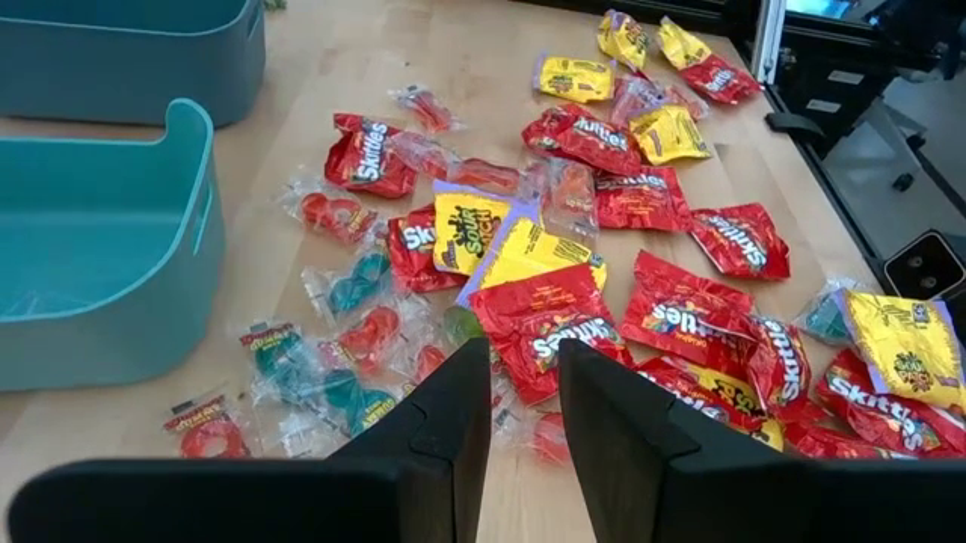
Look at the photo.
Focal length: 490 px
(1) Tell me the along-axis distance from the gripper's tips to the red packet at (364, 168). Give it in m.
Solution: 0.257 m
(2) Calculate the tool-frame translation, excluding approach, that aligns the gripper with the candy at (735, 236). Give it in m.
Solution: 0.171 m right / 0.038 m down
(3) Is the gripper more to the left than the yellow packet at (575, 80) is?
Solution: yes
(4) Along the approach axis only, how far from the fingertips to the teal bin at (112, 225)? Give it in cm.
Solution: 19.0 cm
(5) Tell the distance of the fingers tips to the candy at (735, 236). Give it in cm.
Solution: 30.5 cm
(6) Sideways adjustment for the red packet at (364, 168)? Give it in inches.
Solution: 3.9 in left
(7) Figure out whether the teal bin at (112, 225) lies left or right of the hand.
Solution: left
